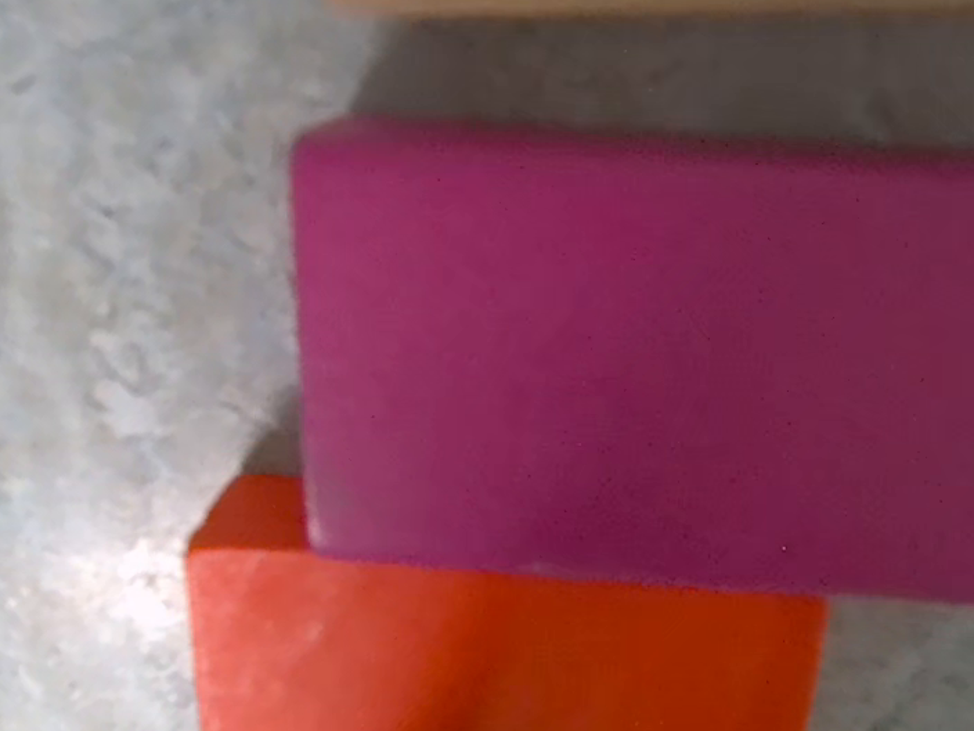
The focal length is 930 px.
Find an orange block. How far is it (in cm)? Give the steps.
Position in the image: (436, 697)
Edge pixels: (192, 633), (805, 721)
Size in the image = sqrt((805 - 192)**2 + (721 - 633)**2) = 619 px
True size ~ 5.2 cm
Depth = focal length * true size / size in the image = 930 * 5.2 / 619 = 7.8 cm
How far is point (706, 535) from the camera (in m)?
0.07
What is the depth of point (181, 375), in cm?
8.3
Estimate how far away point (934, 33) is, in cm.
6.9
